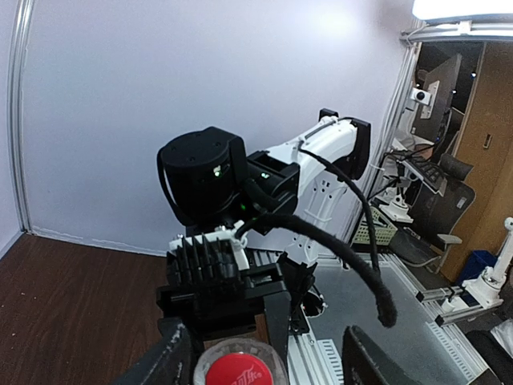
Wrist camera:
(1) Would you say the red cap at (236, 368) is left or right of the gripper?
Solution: left
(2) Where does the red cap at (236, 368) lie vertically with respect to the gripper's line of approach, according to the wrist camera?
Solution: 1.0 inches down
